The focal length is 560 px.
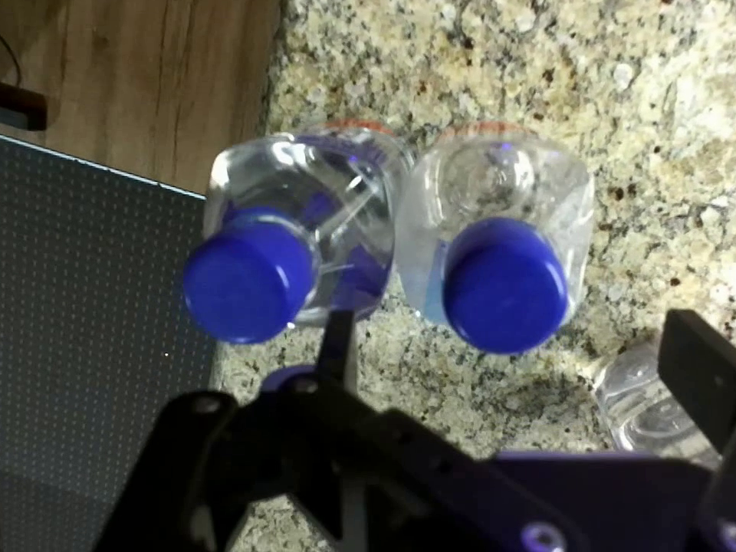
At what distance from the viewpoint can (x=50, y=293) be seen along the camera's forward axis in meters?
1.413

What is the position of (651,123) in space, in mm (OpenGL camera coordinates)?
(143, 77, -274)

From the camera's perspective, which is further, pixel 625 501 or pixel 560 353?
pixel 560 353

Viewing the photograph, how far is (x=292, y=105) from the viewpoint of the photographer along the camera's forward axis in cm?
30.3

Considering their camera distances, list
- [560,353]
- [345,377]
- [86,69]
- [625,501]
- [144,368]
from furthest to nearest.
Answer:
1. [144,368]
2. [86,69]
3. [560,353]
4. [345,377]
5. [625,501]

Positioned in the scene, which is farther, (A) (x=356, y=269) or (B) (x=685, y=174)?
(B) (x=685, y=174)

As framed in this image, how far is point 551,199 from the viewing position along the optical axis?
0.158 metres

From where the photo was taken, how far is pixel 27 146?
1299 millimetres

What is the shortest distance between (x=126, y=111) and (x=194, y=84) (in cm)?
16.6

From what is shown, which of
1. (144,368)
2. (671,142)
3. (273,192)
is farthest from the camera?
(144,368)

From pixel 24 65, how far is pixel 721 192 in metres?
1.376

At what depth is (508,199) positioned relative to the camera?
157 millimetres

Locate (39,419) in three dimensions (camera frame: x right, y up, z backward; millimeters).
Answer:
(-861, -379, -1547)

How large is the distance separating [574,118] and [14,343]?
1.576m

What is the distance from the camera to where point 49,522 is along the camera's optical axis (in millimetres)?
1665

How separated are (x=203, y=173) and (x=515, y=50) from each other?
3.515ft

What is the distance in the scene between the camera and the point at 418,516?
8.0 cm

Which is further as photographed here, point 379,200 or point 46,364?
point 46,364

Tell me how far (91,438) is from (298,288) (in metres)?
1.622

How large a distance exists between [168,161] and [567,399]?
1.120 metres

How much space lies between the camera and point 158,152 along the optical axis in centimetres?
124.9

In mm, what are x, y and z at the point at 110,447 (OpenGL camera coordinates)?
(-677, -454, -1539)

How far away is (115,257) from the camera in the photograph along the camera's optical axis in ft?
4.436
